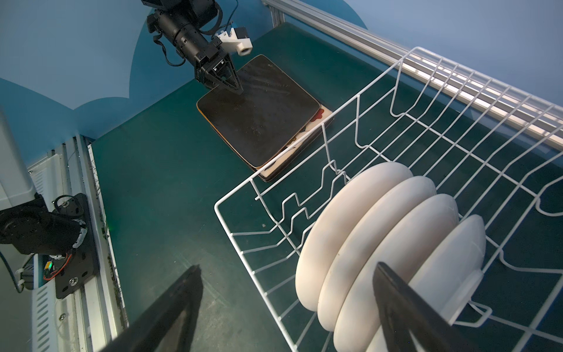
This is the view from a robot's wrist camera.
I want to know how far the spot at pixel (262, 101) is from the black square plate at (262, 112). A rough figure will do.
around 0.03 m
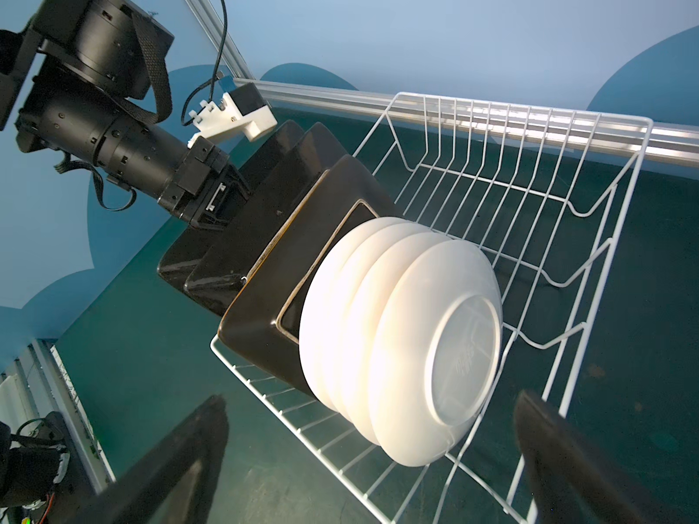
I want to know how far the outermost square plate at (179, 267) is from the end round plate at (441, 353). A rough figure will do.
around 0.25 m
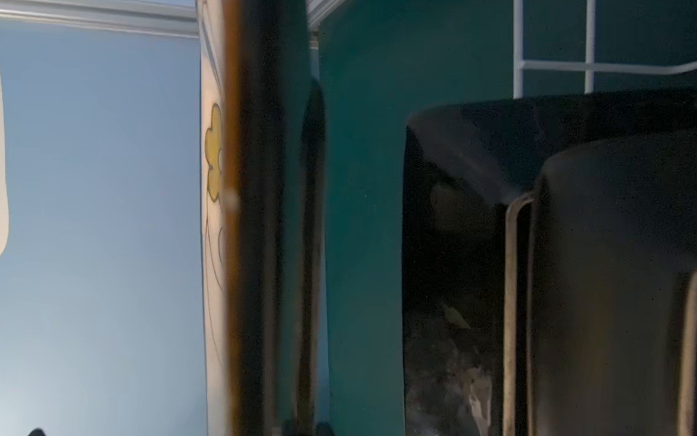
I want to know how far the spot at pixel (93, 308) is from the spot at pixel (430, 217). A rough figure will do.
around 0.62 m
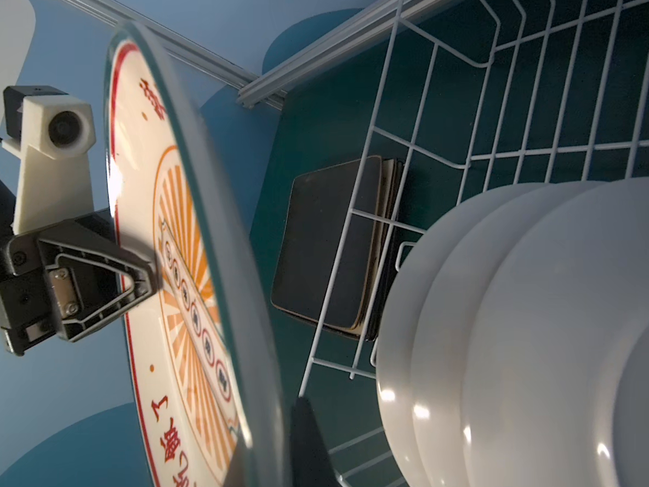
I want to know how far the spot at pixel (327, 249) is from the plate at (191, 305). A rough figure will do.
around 0.35 m
